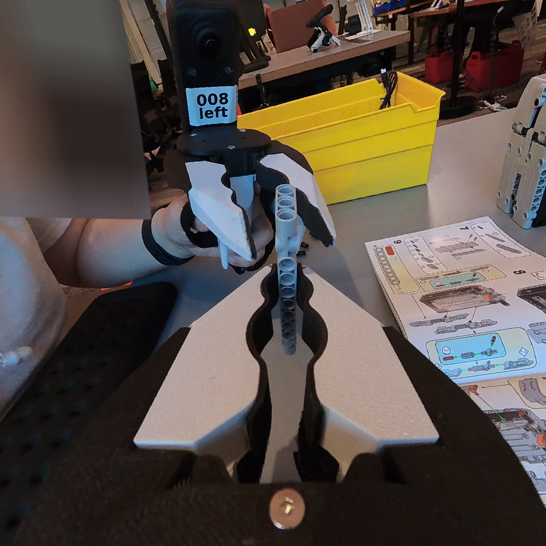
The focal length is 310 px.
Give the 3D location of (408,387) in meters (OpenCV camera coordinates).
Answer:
(0.034, 0.028, 0.072)

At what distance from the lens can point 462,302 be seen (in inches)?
8.15

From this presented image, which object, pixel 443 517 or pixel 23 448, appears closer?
pixel 443 517

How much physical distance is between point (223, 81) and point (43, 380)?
0.915 feet

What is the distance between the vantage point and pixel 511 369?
0.568ft

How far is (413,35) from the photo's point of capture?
192.04 inches

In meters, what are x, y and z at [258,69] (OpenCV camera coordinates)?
(-0.059, -1.016, 1.649)

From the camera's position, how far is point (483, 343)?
0.590 ft

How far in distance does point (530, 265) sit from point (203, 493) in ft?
0.90

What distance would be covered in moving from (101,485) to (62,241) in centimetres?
39.5

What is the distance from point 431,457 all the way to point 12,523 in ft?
0.77

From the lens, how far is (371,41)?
1.36 metres

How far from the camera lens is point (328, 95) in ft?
1.71

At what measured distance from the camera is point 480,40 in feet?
9.72

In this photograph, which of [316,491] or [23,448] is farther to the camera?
[23,448]

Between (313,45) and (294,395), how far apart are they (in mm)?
1888

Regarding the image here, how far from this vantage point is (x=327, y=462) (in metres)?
0.17

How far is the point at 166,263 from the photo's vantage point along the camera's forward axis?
0.37 meters

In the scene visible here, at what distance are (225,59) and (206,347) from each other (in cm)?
22.0

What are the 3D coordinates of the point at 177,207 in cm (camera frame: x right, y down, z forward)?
(-8.7, -5.9, 30.1)
